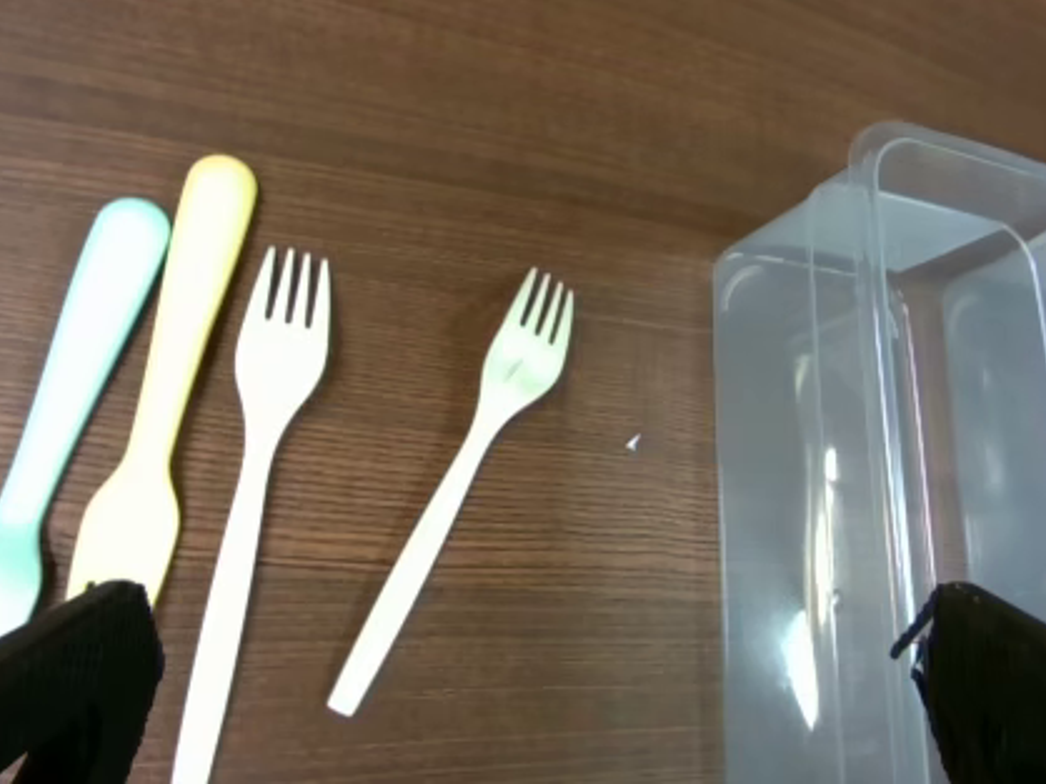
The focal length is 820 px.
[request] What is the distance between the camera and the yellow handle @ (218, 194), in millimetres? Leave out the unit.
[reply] 263
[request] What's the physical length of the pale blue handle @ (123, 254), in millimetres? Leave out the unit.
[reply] 101
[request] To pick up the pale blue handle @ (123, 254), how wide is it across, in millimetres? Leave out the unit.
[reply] 17
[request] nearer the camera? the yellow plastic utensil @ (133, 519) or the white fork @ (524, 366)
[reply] yellow plastic utensil
